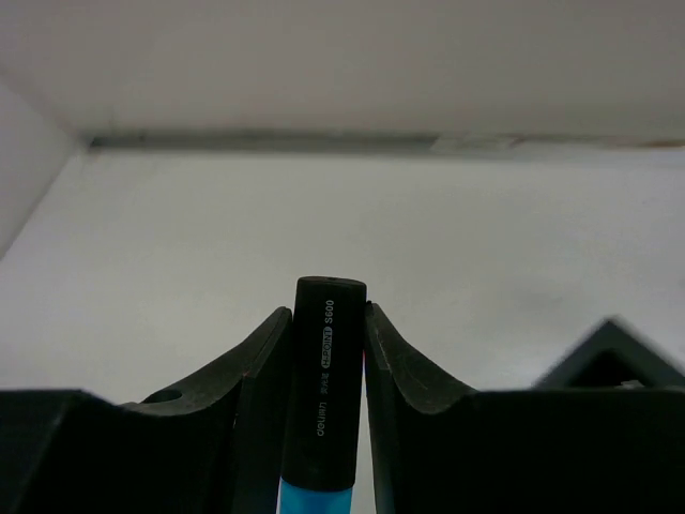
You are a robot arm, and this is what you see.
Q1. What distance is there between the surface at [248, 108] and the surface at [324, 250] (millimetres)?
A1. around 229mm

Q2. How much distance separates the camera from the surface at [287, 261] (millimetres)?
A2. around 458mm

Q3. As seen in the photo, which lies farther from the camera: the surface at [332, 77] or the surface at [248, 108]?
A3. the surface at [248, 108]

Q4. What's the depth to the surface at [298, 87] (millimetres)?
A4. around 485mm

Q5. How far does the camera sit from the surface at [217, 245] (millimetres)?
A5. around 499mm

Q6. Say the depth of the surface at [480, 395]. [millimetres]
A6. around 33mm

